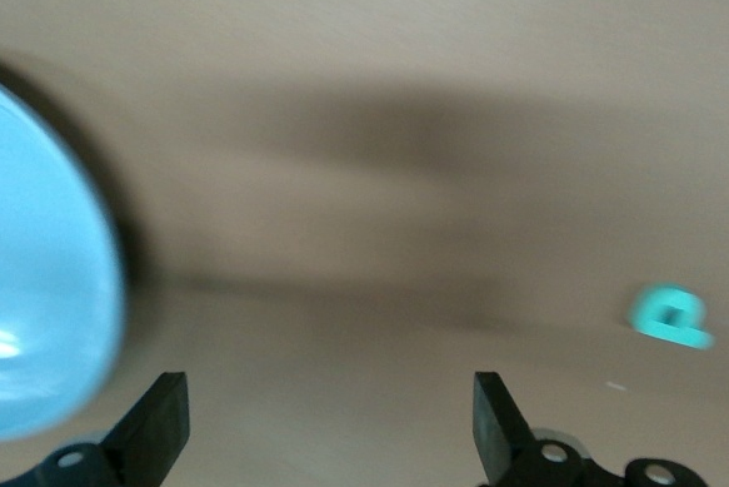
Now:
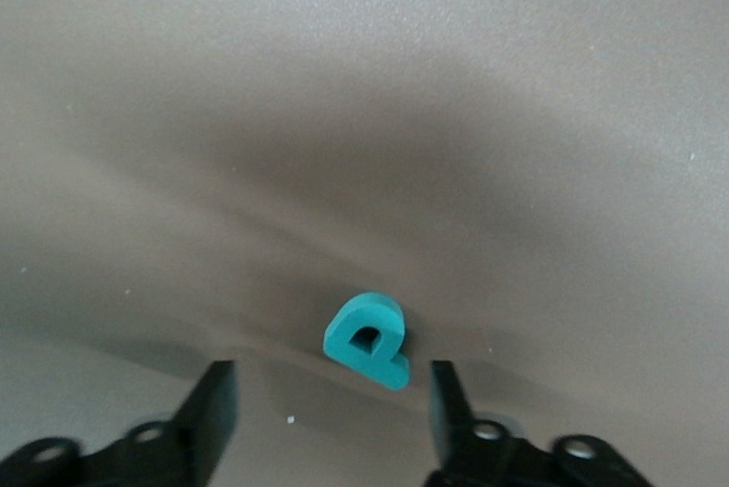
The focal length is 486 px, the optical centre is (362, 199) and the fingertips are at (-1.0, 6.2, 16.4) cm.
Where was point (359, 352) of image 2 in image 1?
[668, 326]
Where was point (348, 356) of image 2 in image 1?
[660, 330]
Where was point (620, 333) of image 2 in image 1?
out of view
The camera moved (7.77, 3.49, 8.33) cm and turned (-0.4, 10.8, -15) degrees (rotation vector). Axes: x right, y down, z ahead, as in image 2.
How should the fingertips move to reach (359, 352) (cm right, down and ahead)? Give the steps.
Same point in image 1: (668, 326)
Lens distortion: small
Without the rotation = (668, 326) rotated by (0.4, -10.8, 15) degrees = (515, 369)
Shift in x = 515 - 359 = 156 px
Pixels from centre = 515 - 362 = 153 px
Depth = (focal length × move right - pixels from centre × move ahead) / shift = (486 × 7.77 - 153 × 8.33) / 156 = (3776.22 - 1274.49) / 156 = 2501.73 / 156 = 16.0 cm
Right of the camera = (x - centre x) × depth / focal length = (359 - 362) × 16.0 / 486 = -0.1 cm
Down from the camera = (y - centre y) × depth / focal length = (352 - 199) × 16.0 / 486 = 5.0 cm
Offset = (right, down, depth) - fingertips = (-0.1, 5.0, 16.0) - (-1.0, 6.2, 16.4) = (0.9, -1.2, -0.4) cm
Would the fingertips close on that exact spot? maybe
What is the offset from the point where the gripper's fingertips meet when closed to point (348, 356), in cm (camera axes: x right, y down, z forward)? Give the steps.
Same point in image 1: (660, 330)
Lens distortion: small
Without the rotation = (660, 330) rotated by (0.4, -10.8, 15) degrees = (508, 371)
Shift in x = 508 - 348 = 160 px
Pixels from centre = 508 - 362 = 146 px
Depth = (focal length × move right - pixels from centre × move ahead) / shift = (486 × 7.77 - 146 × 8.33) / 160 = (3776.22 - 1216.18) / 160 = 2560.04 / 160 = 16.0 cm
Right of the camera = (x - centre x) × depth / focal length = (348 - 362) × 16.0 / 486 = -0.5 cm
Down from the camera = (y - centre y) × depth / focal length = (356 - 199) × 16.0 / 486 = 5.2 cm
Offset = (right, down, depth) - fingertips = (-0.5, 5.2, 16.0) - (-1.0, 6.2, 16.4) = (0.5, -1.0, -0.4) cm
Would the fingertips close on that exact spot? maybe
